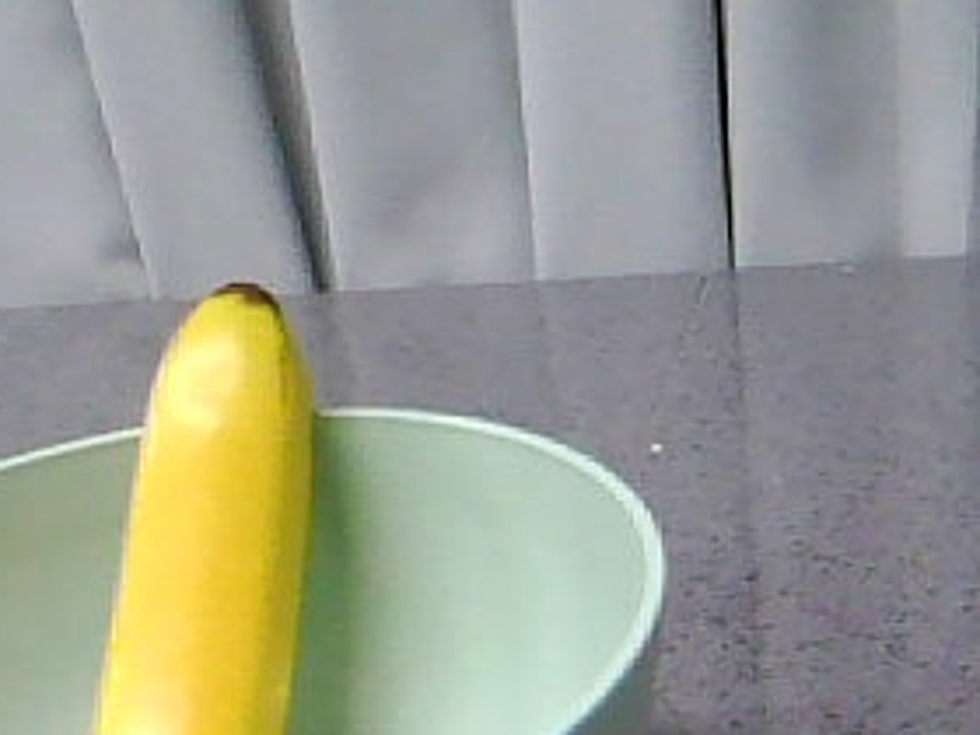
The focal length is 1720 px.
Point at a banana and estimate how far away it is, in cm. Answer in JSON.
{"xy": [197, 659], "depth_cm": 35.6}
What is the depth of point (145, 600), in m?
0.363
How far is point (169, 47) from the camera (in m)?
0.775
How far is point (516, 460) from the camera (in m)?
0.375
